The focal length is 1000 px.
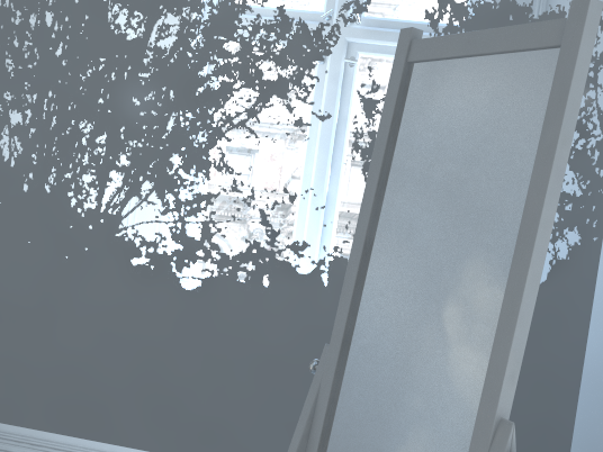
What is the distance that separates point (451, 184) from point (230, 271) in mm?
1636

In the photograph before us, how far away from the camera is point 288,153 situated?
12.5 feet

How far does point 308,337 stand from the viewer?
124 inches

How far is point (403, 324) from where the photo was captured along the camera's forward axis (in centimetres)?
166

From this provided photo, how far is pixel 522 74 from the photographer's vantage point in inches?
59.9

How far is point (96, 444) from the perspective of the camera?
3801 millimetres

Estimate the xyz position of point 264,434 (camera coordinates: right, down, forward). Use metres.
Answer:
(-0.12, 0.66, 3.17)

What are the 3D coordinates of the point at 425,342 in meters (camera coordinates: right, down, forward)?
(0.20, 0.19, 1.60)

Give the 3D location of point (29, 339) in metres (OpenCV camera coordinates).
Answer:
(-0.91, 0.38, 3.28)

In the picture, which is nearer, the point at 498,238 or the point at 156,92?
the point at 498,238

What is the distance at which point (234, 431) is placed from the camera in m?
3.18

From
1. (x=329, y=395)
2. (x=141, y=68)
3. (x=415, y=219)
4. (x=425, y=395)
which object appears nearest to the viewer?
(x=425, y=395)

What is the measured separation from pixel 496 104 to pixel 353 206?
2209 mm

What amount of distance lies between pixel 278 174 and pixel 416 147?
209 centimetres

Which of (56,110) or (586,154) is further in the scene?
(56,110)

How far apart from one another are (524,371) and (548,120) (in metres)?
1.75

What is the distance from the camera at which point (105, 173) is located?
3231 millimetres

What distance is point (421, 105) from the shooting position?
68.9 inches

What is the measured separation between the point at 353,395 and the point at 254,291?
1.44m

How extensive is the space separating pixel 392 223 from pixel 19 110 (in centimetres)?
191

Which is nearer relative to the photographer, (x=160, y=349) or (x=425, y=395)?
(x=425, y=395)

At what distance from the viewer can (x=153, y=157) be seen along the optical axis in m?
3.21

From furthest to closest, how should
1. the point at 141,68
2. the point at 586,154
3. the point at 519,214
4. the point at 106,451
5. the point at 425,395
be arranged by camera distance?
the point at 106,451 → the point at 141,68 → the point at 586,154 → the point at 425,395 → the point at 519,214
